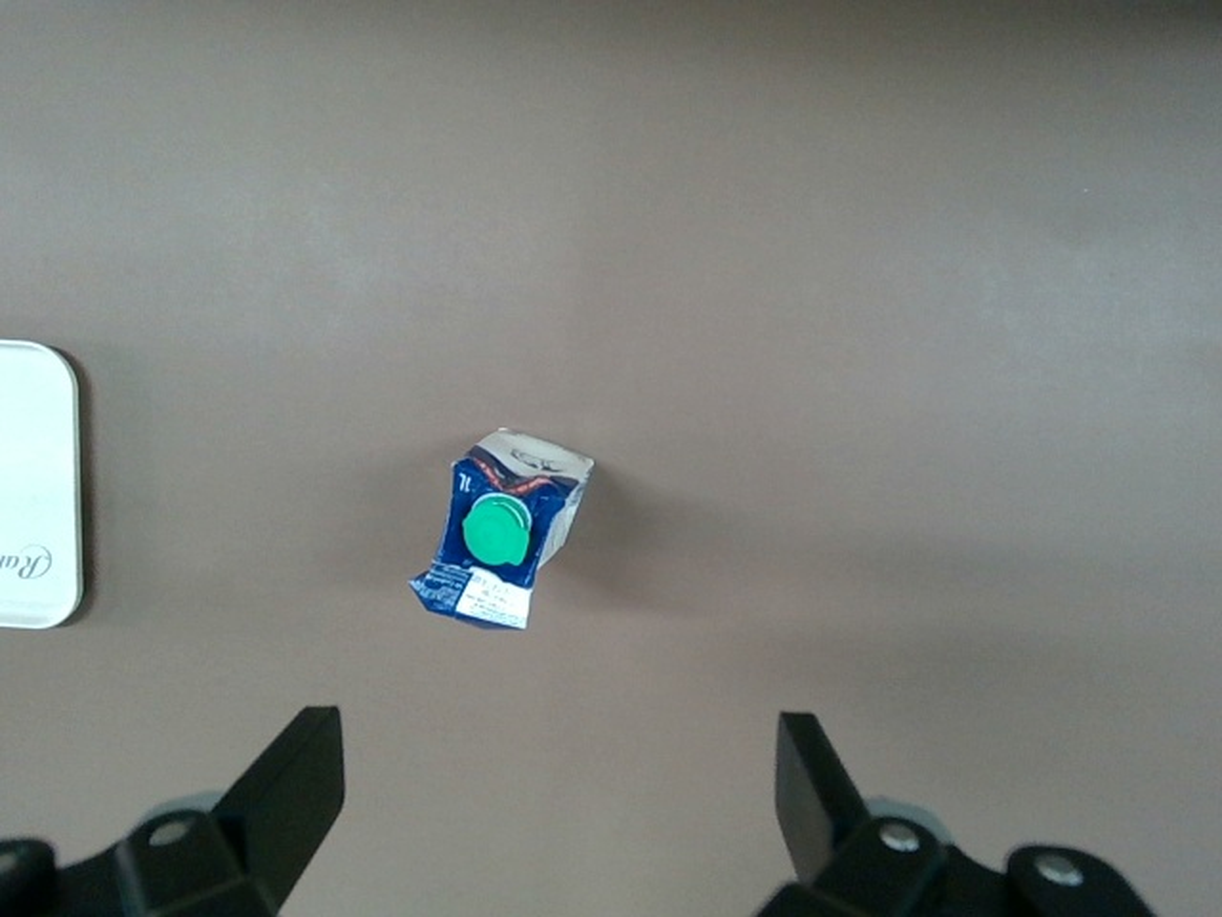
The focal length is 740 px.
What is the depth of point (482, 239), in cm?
53.3
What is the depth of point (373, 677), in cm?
57.5
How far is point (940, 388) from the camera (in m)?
0.536
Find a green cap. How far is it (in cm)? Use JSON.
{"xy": [499, 520], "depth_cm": 35.9}
